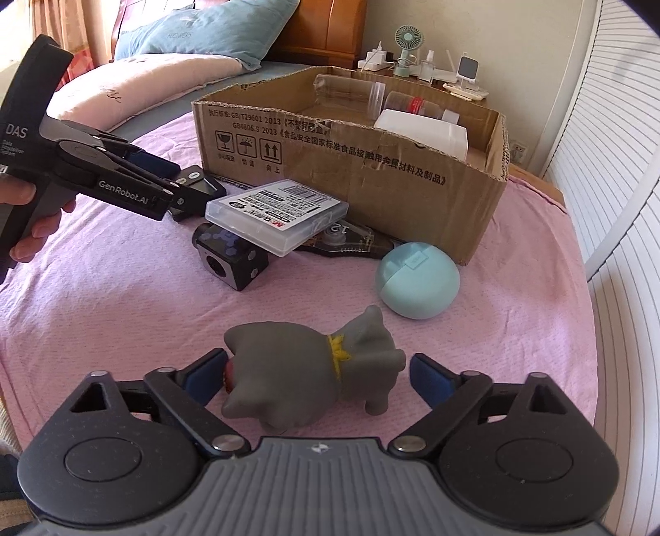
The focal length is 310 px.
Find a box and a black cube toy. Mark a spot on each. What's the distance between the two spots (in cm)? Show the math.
Box: at (267, 131), depth ≈ 20.4 cm
Black cube toy: at (227, 255), depth ≈ 17.0 cm
Difference in the image plane ≈ 9.7 cm
Depth difference = 20.4 - 17.0 = 3.4 cm
Straight-line distance = √(difference in the image plane² + depth difference²) = √(9.7² + 3.4²) = 10.3 cm
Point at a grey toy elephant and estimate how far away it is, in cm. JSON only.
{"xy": [287, 373], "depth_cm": 10.7}
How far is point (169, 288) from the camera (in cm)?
18.6
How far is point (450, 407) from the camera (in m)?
0.069
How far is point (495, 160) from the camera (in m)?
0.218
